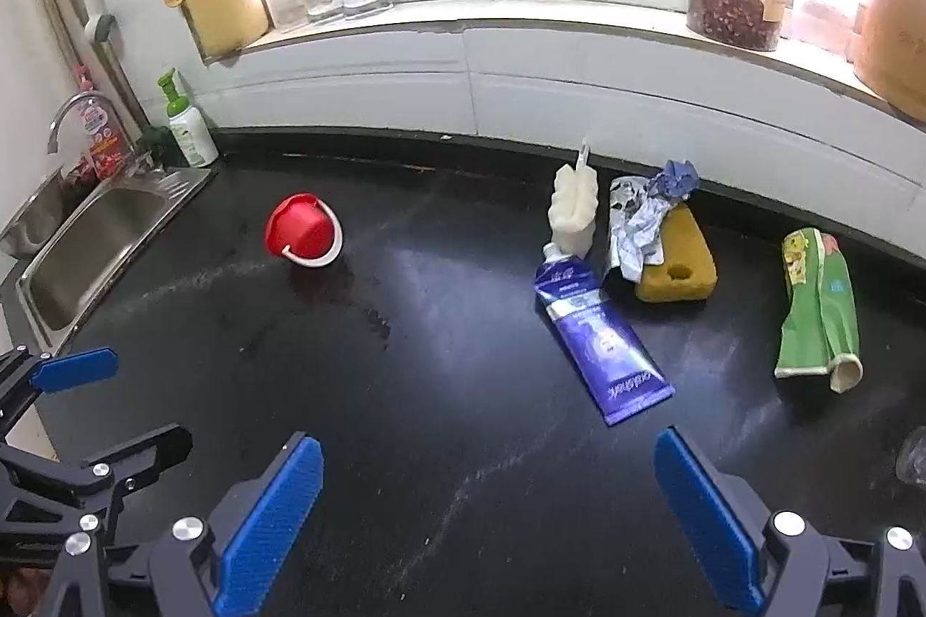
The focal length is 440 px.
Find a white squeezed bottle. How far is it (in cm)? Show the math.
Pixel: (572, 211)
Opposite edges: (551, 194), (597, 199)
Span in the image = sqrt((597 - 551)**2 + (199 - 194)**2) = 46 px
Physical span ~ 3.8 cm
Distance from the camera = focal length * physical span / span in the image = 440 * 3.8 / 46 = 36.3 cm
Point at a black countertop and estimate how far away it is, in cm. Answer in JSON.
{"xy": [459, 420], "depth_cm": 29.7}
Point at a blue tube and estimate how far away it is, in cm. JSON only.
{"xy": [603, 340], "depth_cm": 31.2}
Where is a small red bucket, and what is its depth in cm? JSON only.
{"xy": [301, 236], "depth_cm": 37.1}
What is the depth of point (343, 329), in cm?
35.6
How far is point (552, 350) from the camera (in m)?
0.32
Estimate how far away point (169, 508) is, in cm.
26.5
